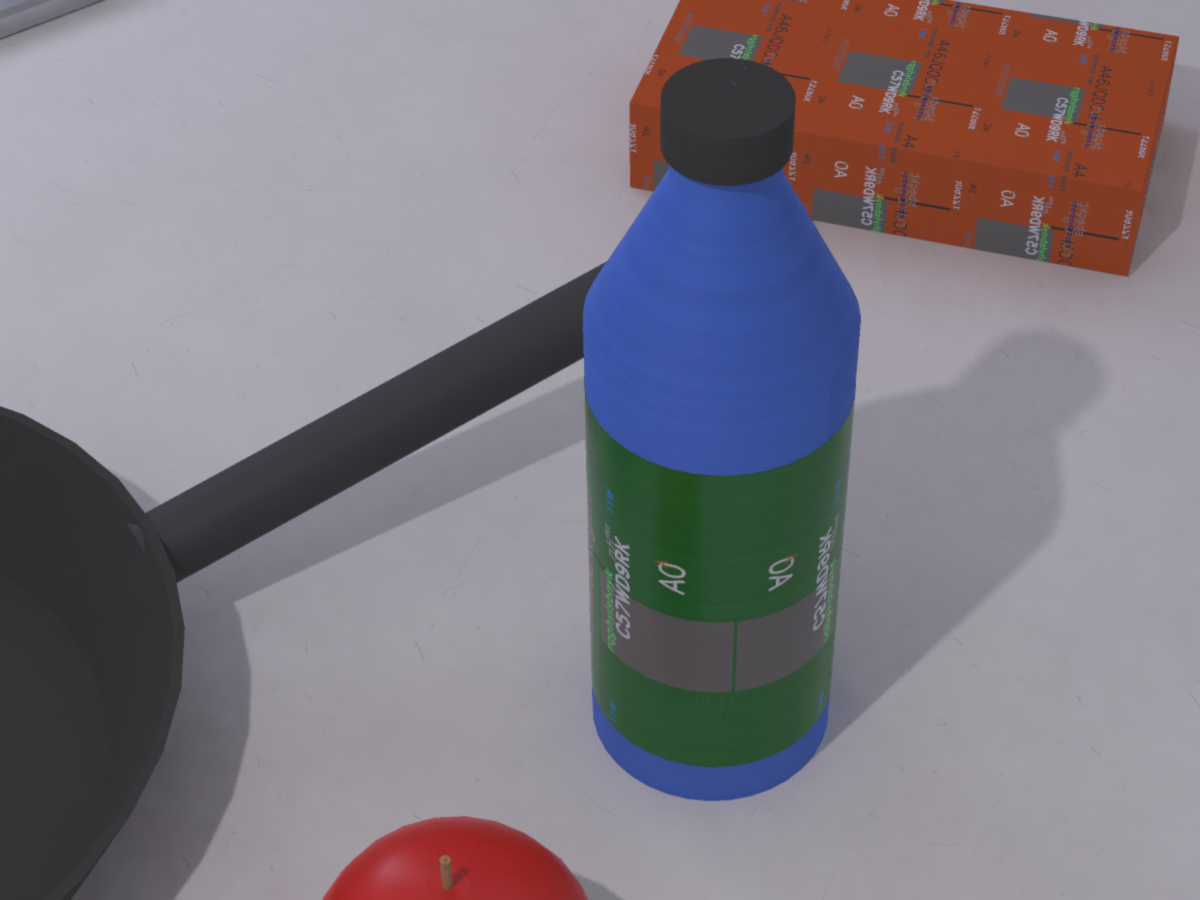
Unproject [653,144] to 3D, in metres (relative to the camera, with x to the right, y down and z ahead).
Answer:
(0.018, -0.106, 0.833)

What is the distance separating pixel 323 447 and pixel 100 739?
10.2cm

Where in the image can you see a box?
[944,118]

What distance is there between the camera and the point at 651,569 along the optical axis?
601 mm

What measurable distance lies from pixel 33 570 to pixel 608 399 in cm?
22.3

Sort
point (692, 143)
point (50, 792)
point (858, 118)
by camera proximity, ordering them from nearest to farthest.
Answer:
point (692, 143) → point (50, 792) → point (858, 118)

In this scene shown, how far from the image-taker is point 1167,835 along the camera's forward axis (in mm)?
649

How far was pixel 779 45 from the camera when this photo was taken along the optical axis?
2.773 feet

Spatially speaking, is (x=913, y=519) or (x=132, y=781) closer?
(x=132, y=781)

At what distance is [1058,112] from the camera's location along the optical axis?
816mm

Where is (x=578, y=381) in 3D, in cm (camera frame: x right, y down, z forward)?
(-0.7, -2.2, 78.0)

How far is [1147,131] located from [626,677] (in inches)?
11.66

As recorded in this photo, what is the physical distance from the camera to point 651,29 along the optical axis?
0.919 m

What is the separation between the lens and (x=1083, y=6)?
0.926 m

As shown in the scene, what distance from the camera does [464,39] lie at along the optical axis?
3.005 feet

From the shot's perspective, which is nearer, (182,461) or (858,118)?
(182,461)

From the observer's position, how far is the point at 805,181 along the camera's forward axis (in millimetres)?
825

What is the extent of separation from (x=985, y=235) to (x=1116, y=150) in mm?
52
